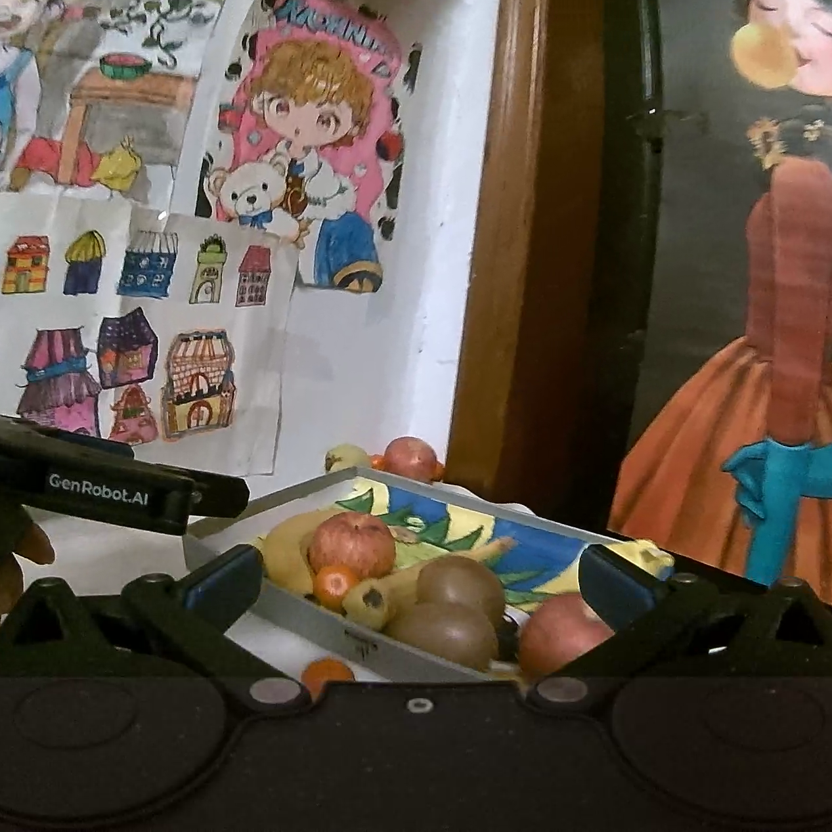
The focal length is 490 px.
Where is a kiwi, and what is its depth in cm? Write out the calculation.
Position in the image: (463, 581)
Edges: (421, 573), (505, 600)
Apparent size = √((505 − 421)² + (600 − 573)²) = 88 px
Physical size ≈ 5.9 cm
Distance from the camera = focal length × physical size ÷ apparent size = 490 × 5.9 ÷ 88 = 32.9 cm
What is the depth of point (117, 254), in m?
0.334
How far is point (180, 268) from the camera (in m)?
0.389
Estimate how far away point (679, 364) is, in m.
0.642
